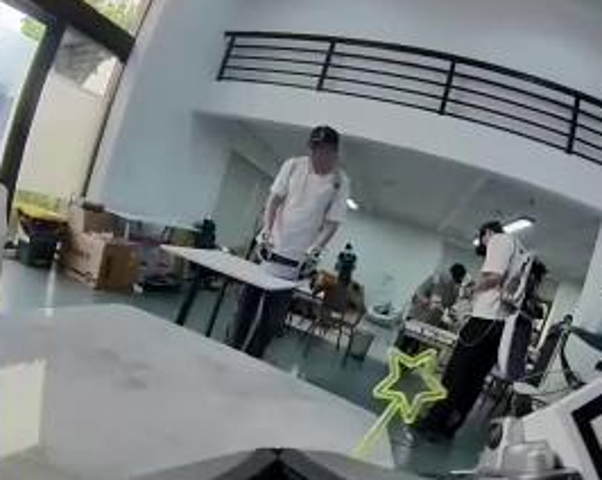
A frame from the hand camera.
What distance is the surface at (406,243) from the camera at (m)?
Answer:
6.59 m.
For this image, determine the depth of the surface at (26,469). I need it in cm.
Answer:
20 cm.
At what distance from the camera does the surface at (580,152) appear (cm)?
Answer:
319 cm.
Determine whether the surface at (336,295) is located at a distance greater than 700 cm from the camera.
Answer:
No.
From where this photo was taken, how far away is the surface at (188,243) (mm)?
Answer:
4497 mm.
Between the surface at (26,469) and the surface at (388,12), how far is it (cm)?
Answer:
500 cm.
